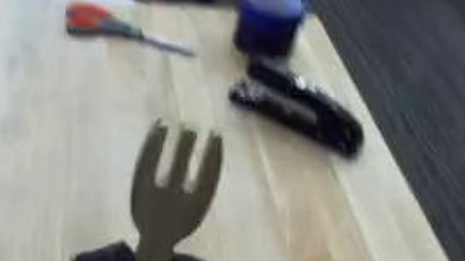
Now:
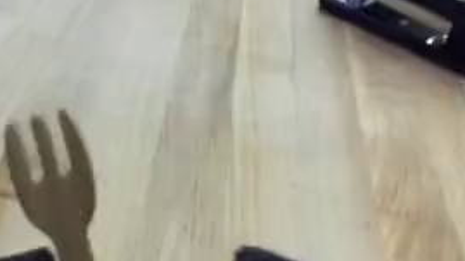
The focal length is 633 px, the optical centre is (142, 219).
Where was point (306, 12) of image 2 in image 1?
[222, 105]
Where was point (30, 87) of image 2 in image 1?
[65, 201]
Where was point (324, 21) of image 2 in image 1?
[235, 110]
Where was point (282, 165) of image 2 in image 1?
[233, 237]
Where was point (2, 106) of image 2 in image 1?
[53, 220]
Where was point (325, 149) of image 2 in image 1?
[256, 221]
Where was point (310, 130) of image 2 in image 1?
[244, 208]
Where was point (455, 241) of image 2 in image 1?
out of view
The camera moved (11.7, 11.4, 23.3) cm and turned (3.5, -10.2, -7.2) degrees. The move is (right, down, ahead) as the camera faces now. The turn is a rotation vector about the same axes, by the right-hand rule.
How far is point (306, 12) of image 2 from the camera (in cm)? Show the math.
Match in image 1: (222, 105)
Lens distortion: small
With the camera's turn undone = (222, 105) rotated by (-3.5, 10.2, 7.2) degrees = (351, 159)
Parallax in y = 159 - 12 = 147 px
Pixels from centre = 159 - 219 = -60 px
Depth = (focal length * move down - pixels from centre * move ahead) / parallax = (633 * 11.4 - (-60) * 23.3) / 147 = (7216.2 - (-1398)) / 147 = 8614.2 / 147 = 58.6 cm
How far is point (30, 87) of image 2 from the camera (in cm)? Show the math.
Match in image 1: (65, 201)
Lens distortion: small
With the camera's turn undone = (65, 201) rotated by (-3.5, 10.2, 7.2) degrees = (178, 237)
Parallax in y = 237 - 87 = 150 px
Pixels from centre = 237 - 219 = 18 px
Depth = (focal length * move down - pixels from centre * move ahead) / parallax = (633 * 11.4 - 18 * 23.3) / 150 = (7216.2 - 419.4) / 150 = 6796.8 / 150 = 45.3 cm
